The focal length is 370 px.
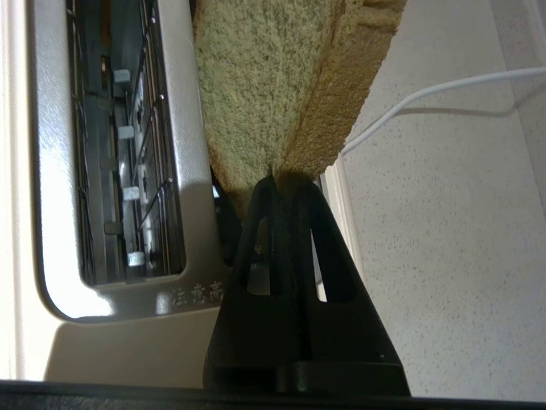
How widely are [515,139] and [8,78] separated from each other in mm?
568

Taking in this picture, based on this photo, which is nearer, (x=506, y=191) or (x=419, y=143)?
(x=419, y=143)

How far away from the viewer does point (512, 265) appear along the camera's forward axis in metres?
0.444

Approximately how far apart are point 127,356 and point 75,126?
7.1cm

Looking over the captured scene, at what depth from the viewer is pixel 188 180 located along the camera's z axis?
122 mm

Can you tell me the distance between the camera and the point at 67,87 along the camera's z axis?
11.2 cm

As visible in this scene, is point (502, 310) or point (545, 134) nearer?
point (502, 310)

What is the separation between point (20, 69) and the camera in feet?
0.338

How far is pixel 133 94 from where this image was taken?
7.38 inches

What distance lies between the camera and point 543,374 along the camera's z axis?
0.423 metres

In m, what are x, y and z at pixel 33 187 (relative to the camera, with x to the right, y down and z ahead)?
(-0.067, -0.005, 0.098)

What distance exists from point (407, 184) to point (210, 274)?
0.331 metres

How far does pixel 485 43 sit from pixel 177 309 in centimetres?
58.9

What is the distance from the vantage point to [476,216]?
438 mm

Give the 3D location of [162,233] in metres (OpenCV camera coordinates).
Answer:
(-0.041, 0.010, 0.132)

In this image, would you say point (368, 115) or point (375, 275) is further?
point (368, 115)

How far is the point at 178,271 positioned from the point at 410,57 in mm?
435

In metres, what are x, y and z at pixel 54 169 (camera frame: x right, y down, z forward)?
(-0.064, -0.010, 0.103)

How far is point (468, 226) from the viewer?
42.7 cm

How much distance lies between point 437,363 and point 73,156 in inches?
14.66

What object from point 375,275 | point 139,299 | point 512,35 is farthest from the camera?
point 512,35

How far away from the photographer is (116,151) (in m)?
0.182

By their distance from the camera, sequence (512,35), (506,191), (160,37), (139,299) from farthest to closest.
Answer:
1. (512,35)
2. (506,191)
3. (160,37)
4. (139,299)
